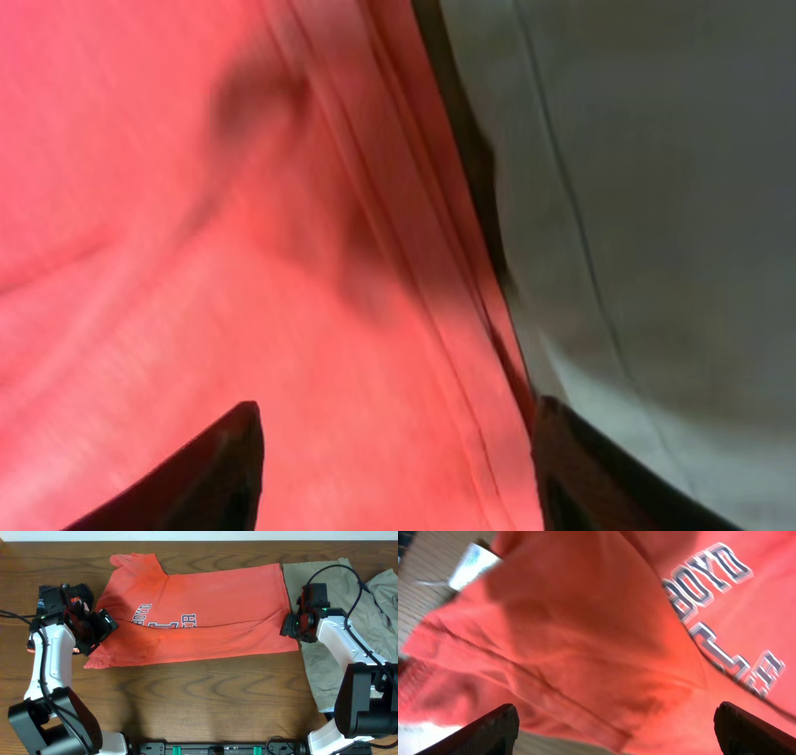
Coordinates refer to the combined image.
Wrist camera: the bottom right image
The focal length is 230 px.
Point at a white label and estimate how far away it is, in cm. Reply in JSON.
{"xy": [471, 565], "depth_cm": 14.8}
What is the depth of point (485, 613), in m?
0.159
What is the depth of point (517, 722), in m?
0.096
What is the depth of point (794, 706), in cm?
34.3
